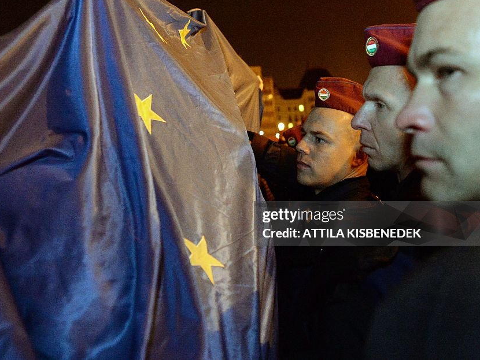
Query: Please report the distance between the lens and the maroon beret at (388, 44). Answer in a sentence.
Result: Its depth is about 1.81 m.
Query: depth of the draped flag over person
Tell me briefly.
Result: Looks like 1.40 m.
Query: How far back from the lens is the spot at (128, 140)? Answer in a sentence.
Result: The spot at (128, 140) sits about 1.46 m away.
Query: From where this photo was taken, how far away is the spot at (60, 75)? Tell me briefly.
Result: Estimated at 1.49 m.
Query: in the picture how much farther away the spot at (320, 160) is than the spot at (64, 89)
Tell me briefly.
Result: Close to 0.92 m.
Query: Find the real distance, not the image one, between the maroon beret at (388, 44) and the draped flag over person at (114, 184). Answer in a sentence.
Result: I get 0.95 m.
